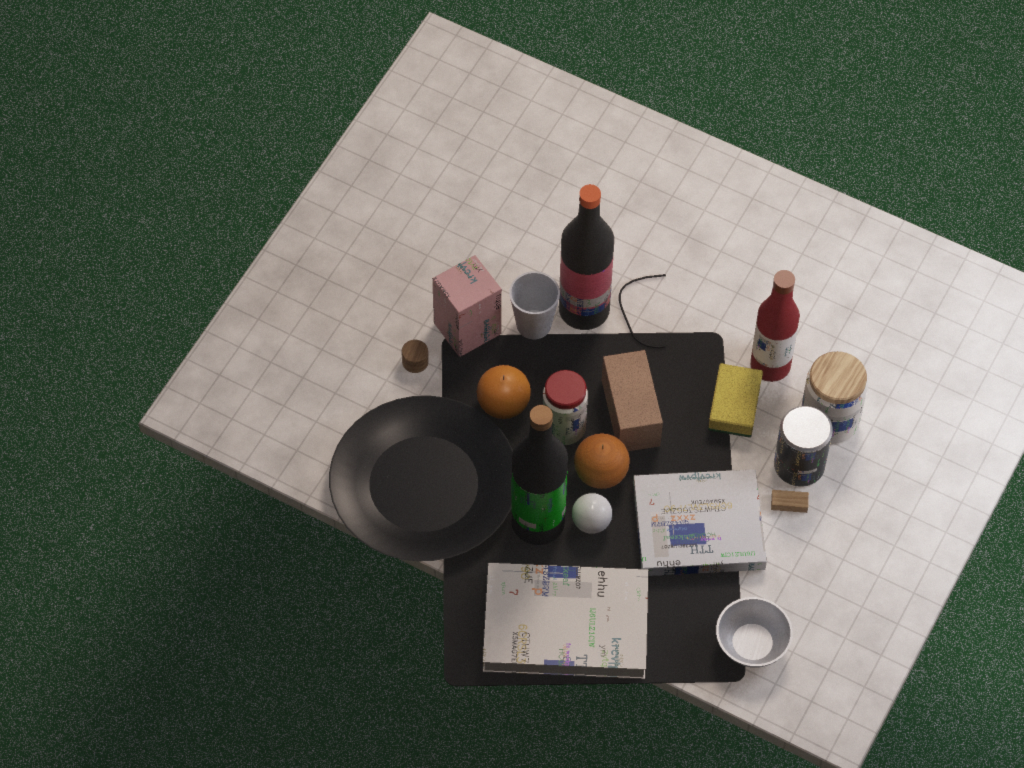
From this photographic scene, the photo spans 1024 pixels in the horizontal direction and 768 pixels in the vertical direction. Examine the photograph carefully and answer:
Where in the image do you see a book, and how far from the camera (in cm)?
(566, 620), 390.4 cm

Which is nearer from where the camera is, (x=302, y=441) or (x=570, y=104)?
(x=302, y=441)

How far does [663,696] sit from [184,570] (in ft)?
2.757

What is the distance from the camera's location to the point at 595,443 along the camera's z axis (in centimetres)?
400.1

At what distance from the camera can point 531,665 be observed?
12.721 ft

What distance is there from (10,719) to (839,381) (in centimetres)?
156.0

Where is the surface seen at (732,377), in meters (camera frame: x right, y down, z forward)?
(0.319, -0.009, 4.102)

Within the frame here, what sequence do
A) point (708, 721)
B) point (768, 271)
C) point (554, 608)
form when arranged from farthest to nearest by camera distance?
point (708, 721)
point (768, 271)
point (554, 608)

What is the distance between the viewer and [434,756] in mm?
4646

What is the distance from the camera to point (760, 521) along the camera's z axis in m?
3.991

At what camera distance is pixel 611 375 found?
4.061 m

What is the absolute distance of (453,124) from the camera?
4372 millimetres

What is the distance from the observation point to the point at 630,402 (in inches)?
158.98

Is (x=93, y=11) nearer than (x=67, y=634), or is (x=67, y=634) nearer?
(x=67, y=634)

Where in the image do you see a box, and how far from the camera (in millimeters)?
(699, 522), 3989 millimeters

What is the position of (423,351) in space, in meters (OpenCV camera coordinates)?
(-0.129, -0.047, 4.125)

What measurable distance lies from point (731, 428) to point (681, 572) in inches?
9.42

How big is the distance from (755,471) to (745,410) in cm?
9.7

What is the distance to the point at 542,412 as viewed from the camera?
3.761 metres
